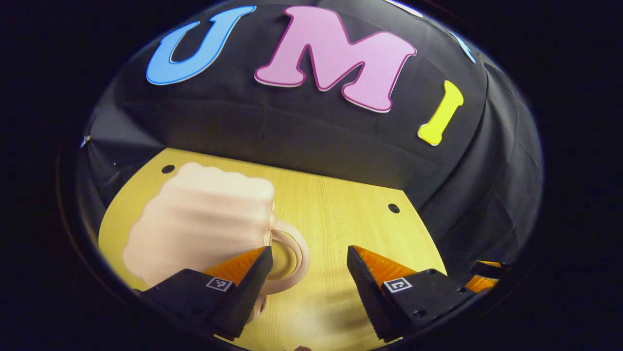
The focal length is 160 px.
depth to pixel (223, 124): 39.0 cm
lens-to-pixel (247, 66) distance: 25.8 cm
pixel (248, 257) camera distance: 11.4 cm
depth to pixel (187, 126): 37.7 cm
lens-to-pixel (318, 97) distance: 34.7 cm
